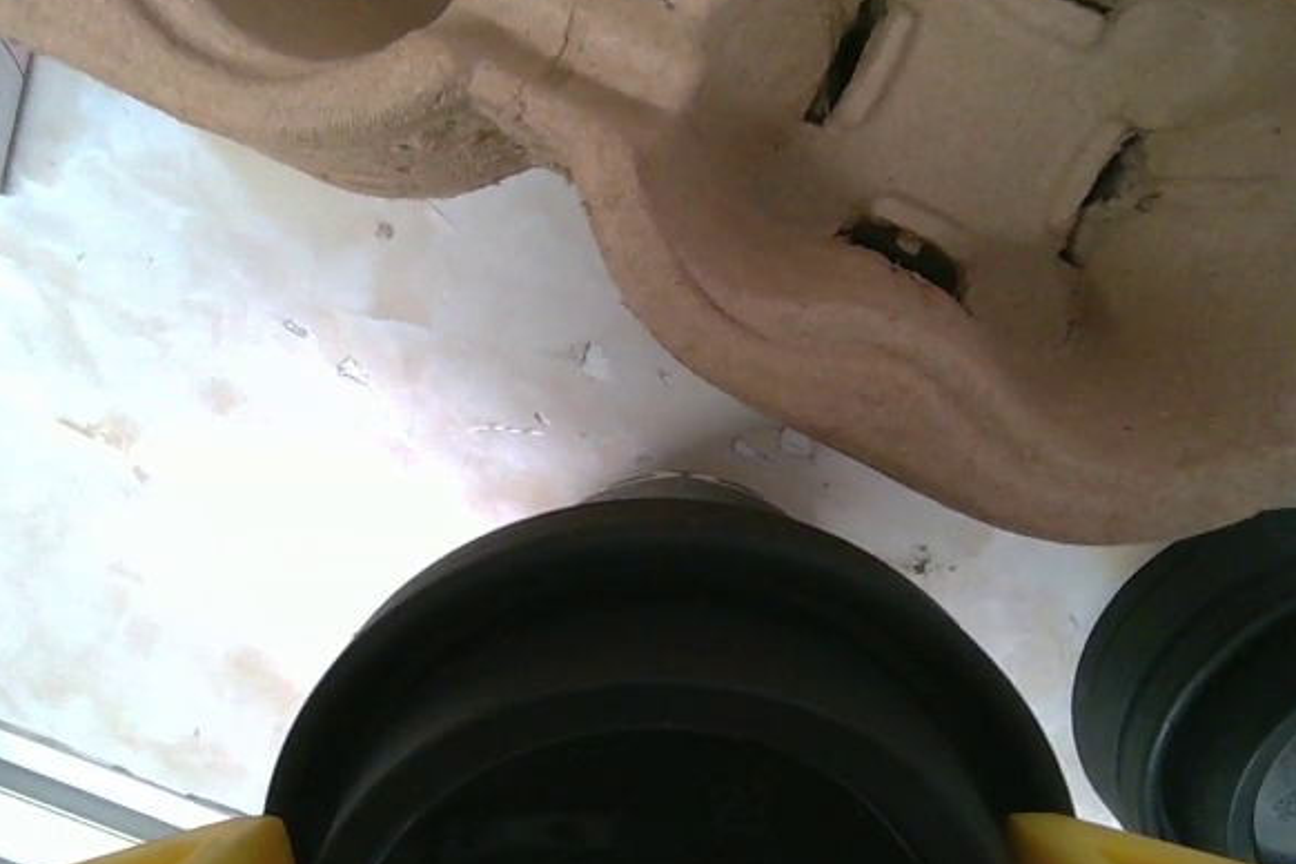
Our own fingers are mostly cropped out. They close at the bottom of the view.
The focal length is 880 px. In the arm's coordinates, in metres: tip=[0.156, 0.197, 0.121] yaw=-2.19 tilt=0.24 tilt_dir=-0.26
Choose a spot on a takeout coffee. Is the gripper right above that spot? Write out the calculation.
Takeout coffee: pixel (662, 787)
Where the gripper would land: (645, 859)
Gap right in the image: about 0.002 m
Gap up in the image: about 0.013 m
Image right, in the arm's axes = (cos(yaw), sin(yaw)) = (cos(-2.19), sin(-2.19)) = (-0.580, -0.814)
Image up, in the arm's axes = (-sin(yaw), cos(yaw)) = (0.814, -0.580)
Move = gap right * image right + gap up * image up = 0.002 * (-0.580, -0.814) + 0.013 * (0.814, -0.580) = (0.009, -0.009) m
Goal = tip + move = (0.156, 0.197) + (0.009, -0.009) = (0.165, 0.188) m
Length of the move = sqrt(0.009^2 + (-0.009)^2) = 0.013 m
Lined up (within 0.02 m)? 0.013 < 0.02, so yes
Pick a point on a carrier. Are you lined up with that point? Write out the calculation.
Carrier: pixel (929, 254)
Where the gripper would land: (645, 859)
Gap right in the image: about 0.040 m
Gap up in the image: about 0.066 m
Image right, in the arm's axes = (cos(yaw), sin(yaw)) = (cos(-2.19), sin(-2.19)) = (-0.580, -0.814)
Image up, in the arm's axes = (-sin(yaw), cos(yaw)) = (0.814, -0.580)
Move = gap right * image right + gap up * image up = 0.040 * (-0.580, -0.814) + 0.066 * (0.814, -0.580) = (0.031, -0.071) m
Goal = tip + move = (0.156, 0.197) + (0.031, -0.071) = (0.187, 0.126) m
Length of the move = sqrt(0.031^2 + (-0.071)^2) = 0.077 m
Lined up (within 0.02 m)? 0.077 >= 0.02, so no
